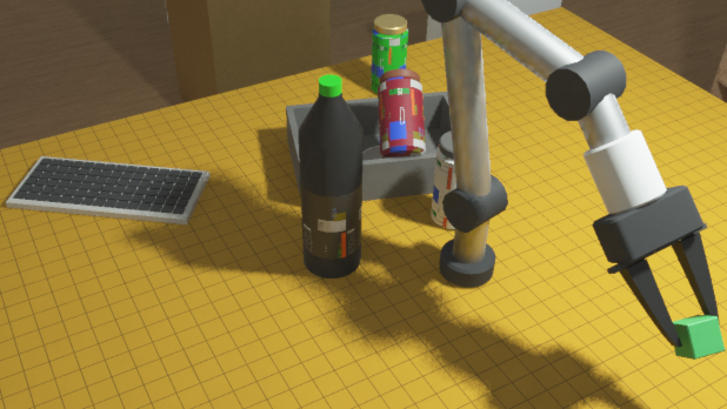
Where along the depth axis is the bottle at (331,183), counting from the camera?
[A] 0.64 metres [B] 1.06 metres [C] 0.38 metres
B
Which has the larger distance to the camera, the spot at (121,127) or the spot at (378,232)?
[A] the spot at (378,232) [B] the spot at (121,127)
B
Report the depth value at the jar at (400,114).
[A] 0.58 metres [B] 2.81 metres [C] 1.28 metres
C
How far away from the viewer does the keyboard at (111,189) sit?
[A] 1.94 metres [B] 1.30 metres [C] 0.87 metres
B
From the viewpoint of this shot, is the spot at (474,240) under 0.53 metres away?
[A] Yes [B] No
B
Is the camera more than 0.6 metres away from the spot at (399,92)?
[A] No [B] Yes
B
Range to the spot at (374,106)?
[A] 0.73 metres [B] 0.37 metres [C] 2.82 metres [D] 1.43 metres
D
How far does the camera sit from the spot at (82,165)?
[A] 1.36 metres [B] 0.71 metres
A
